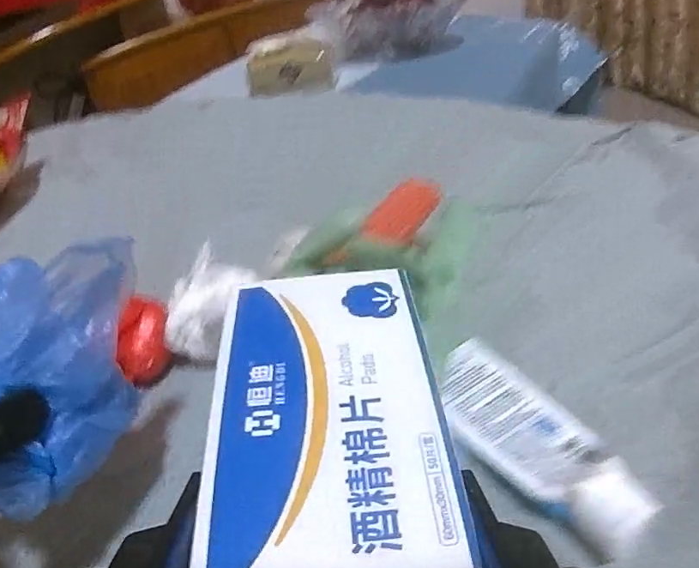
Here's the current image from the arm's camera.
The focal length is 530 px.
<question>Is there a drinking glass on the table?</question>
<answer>No, there is no drinking glass in view.</answer>
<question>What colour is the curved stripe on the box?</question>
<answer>Yellow-orange</answer>
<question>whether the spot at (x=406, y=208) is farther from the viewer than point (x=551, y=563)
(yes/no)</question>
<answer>Yes</answer>
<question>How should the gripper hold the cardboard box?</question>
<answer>Gently by its sides, without crushing it</answer>
